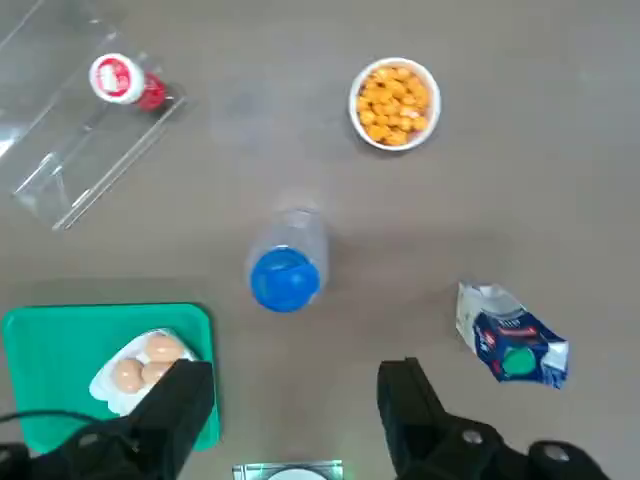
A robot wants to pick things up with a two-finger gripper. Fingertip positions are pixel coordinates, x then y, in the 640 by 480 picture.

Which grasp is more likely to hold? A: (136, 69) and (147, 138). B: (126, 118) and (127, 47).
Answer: B

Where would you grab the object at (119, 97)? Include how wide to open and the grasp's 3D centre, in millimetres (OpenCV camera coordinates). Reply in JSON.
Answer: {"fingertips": [[119, 112], [136, 53]], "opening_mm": 76, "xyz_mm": [-247, -203, 484]}

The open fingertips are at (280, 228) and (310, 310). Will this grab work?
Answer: Yes

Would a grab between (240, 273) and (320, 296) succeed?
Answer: Yes

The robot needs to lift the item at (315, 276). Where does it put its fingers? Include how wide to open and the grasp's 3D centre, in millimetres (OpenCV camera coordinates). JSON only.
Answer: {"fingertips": [[244, 259], [329, 287]], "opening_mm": 90, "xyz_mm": [-36, 30, 392]}

